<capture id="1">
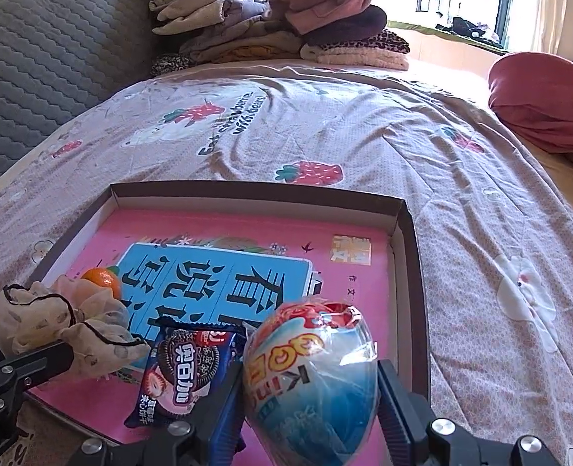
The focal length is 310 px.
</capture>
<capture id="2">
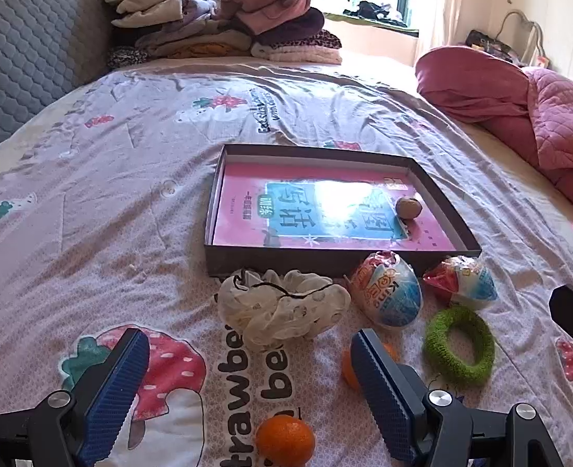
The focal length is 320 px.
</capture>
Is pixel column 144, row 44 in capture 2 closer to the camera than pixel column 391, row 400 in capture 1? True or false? False
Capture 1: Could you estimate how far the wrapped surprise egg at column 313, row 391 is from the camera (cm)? 7.7
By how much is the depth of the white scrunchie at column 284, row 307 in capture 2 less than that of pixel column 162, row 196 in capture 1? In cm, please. 7.9
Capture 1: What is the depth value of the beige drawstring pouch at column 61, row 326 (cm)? 13.5
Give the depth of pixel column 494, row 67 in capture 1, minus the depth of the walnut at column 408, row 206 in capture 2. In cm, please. 14.8
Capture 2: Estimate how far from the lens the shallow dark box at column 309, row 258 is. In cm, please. 29.4
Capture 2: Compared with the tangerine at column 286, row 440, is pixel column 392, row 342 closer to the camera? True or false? False
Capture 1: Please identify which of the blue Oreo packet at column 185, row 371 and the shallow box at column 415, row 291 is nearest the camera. blue Oreo packet
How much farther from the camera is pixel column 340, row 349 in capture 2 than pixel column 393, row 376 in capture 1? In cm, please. 15.4
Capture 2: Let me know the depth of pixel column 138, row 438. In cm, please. 16.6
